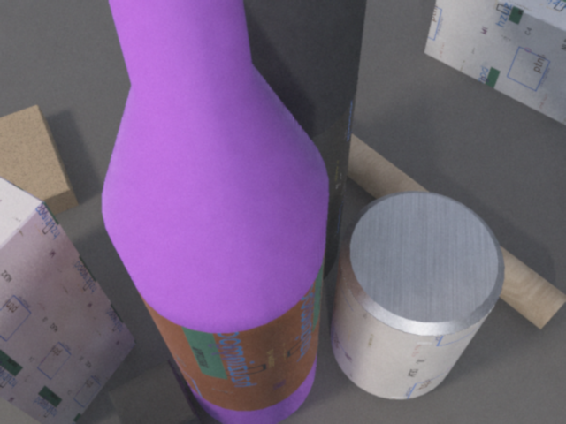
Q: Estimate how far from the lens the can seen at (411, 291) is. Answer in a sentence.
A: The can seen at (411, 291) lies at roughly 26.6 centimetres from the camera.
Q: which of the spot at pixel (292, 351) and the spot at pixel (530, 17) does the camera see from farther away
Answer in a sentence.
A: Of the pair the spot at pixel (292, 351) and the spot at pixel (530, 17), the one farther out is the spot at pixel (530, 17).
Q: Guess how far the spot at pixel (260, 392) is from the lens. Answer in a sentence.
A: The spot at pixel (260, 392) appears at a camera distance of 28.4 centimetres.
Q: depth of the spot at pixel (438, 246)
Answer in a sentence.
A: The distance between the camera and the spot at pixel (438, 246) comes out to 27.7 centimetres.
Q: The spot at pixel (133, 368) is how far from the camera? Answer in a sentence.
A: From the viewpoint of this photo, the spot at pixel (133, 368) is 36.3 centimetres away.
